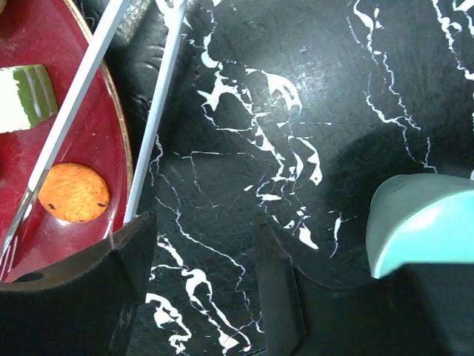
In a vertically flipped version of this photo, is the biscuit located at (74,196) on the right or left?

left

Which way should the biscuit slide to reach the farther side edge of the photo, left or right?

right

